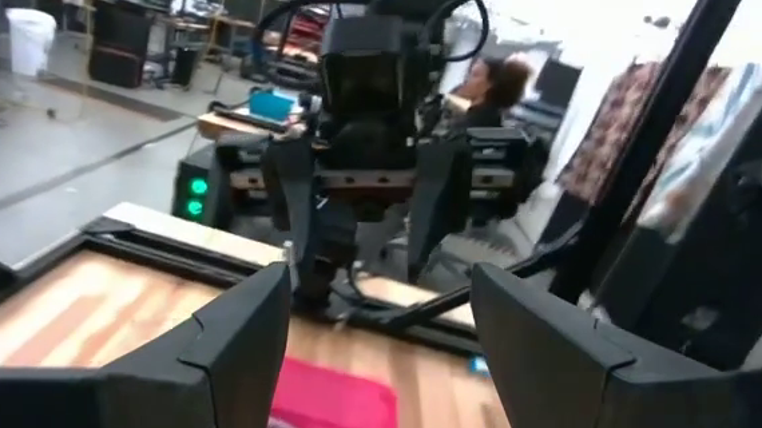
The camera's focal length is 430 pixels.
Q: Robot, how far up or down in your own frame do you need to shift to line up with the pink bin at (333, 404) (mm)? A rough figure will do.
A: Down by 319 mm
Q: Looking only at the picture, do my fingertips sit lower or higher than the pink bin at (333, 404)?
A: Higher
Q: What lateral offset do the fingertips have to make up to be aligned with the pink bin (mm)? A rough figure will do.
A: Left by 26 mm
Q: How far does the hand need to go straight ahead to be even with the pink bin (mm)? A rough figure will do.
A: 288 mm
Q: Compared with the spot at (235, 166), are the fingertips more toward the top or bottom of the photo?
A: Bottom
